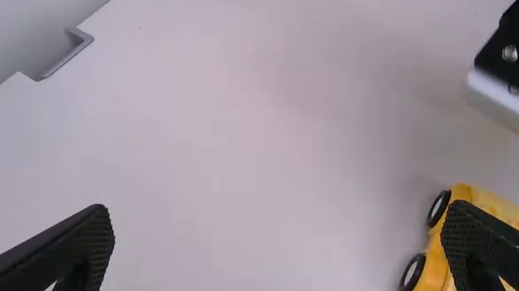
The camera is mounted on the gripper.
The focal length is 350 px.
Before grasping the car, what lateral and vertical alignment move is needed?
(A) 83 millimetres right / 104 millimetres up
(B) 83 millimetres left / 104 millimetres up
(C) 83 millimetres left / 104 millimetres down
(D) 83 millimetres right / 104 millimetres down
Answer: (D) 83 millimetres right / 104 millimetres down
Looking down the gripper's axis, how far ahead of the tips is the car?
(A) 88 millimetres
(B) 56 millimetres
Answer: (B) 56 millimetres
